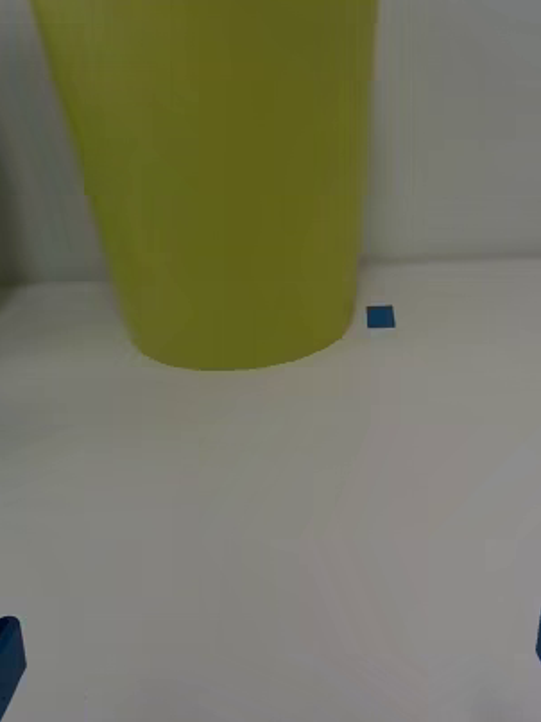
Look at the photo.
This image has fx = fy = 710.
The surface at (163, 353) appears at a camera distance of forty-five centimetres.
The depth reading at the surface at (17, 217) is fifty-eight centimetres.
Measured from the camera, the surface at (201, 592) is twenty-seven centimetres away.
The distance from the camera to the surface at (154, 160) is thirty-eight centimetres.
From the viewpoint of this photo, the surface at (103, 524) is thirty-one centimetres away.
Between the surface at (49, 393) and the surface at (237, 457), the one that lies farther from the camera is the surface at (49, 393).
